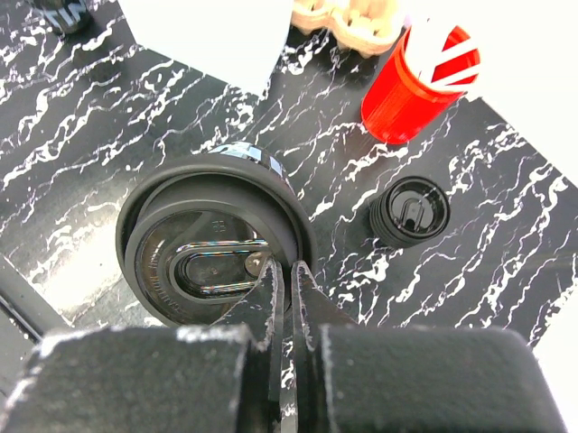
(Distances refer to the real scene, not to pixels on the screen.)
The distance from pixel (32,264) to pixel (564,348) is 78.7 centimeters.
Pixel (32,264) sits 46.8 centimeters from the camera.
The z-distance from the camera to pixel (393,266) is 53.3 centimeters.
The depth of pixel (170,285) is 15.4 centimeters.
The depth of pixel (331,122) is 56.3 centimeters.
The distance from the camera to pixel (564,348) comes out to 54.3 centimeters.
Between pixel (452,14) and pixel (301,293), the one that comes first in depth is pixel (301,293).
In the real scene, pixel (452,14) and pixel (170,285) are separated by 44.8 centimeters, point to point.
